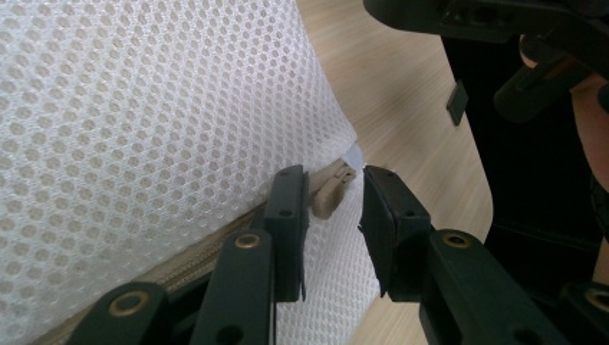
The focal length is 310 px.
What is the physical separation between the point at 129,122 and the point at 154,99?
1.0cm

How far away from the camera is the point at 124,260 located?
8.1 centimetres

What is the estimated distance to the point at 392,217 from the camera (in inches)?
2.98

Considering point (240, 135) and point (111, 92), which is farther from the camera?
point (240, 135)

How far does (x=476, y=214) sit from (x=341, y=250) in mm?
175

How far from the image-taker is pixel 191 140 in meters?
0.099

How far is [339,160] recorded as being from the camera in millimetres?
142

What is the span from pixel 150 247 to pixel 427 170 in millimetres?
176

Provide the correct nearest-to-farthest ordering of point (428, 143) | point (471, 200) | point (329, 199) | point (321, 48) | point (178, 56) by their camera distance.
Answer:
point (178, 56), point (329, 199), point (321, 48), point (428, 143), point (471, 200)

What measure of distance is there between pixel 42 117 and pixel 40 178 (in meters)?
0.015

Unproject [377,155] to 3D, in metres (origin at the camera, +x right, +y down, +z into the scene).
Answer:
(0.040, -0.009, 0.169)

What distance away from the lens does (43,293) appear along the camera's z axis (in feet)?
0.230

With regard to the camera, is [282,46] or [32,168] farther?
[282,46]

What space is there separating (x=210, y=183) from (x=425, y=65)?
0.192m

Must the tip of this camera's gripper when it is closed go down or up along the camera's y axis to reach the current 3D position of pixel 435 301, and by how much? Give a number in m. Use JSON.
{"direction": "down", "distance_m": 0.022}

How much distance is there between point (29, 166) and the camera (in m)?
0.071

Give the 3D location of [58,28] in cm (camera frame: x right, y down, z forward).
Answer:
(-6.1, -3.6, 7.7)

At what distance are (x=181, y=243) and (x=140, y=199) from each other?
18mm

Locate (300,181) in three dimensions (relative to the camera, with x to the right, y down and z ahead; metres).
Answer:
(-0.001, 0.003, 0.092)

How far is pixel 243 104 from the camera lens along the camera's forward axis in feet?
0.373

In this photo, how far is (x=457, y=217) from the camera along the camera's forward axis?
0.233m

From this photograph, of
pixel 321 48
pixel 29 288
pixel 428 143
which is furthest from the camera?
pixel 428 143

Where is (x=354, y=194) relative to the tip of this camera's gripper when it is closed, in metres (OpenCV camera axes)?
(0.014, 0.004, 0.036)

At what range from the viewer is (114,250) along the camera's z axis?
8.0 cm

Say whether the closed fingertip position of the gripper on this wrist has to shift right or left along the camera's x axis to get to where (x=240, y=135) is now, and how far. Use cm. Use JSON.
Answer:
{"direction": "left", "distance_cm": 3.3}

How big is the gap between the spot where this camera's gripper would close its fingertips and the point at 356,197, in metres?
0.040

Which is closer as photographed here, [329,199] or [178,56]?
[178,56]
